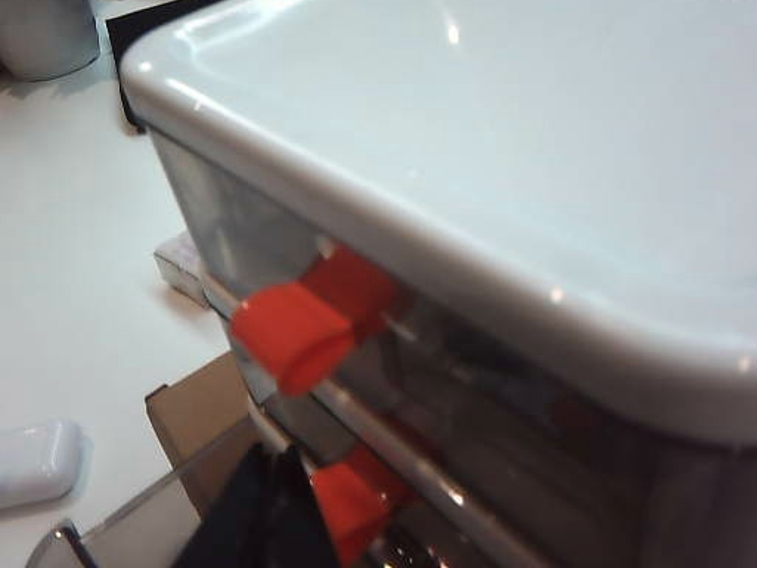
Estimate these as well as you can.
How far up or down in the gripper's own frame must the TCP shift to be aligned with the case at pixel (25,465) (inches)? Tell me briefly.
Shift 8.2 in down.
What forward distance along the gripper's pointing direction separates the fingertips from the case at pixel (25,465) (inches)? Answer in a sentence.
The approach-axis offset between the TCP and the case at pixel (25,465) is 6.3 in.
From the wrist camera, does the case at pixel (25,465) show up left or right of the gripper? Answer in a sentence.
The lateral correction needed for the case at pixel (25,465) is to the left.
